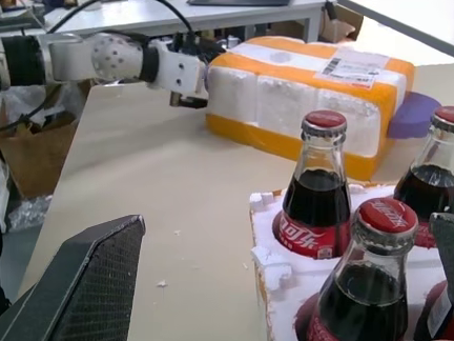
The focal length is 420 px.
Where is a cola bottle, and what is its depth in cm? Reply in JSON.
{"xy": [311, 225], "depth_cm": 27.7}
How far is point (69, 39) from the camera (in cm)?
49.3
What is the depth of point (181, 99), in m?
0.578
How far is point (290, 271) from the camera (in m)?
0.265
